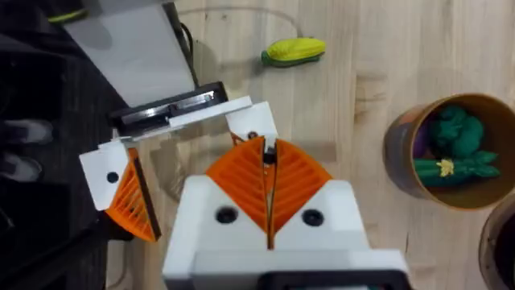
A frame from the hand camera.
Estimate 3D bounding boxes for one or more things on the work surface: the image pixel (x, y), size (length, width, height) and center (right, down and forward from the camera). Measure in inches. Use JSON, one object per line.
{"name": "yellow toy corn", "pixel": [282, 53], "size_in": [3.6, 1.4, 1.2], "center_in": [2.0, -5.2, 16.8]}

